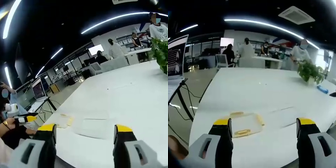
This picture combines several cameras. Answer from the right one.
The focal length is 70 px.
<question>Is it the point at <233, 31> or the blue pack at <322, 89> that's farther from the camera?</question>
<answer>the point at <233, 31></answer>
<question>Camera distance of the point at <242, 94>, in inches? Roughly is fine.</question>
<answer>19 inches</answer>
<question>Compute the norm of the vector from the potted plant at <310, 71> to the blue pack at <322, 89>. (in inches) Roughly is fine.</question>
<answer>11 inches</answer>
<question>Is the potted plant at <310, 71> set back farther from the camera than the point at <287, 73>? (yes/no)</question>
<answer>no</answer>
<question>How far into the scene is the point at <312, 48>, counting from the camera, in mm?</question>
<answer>3707 millimetres</answer>
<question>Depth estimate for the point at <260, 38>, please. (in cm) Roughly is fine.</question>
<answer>436 centimetres</answer>
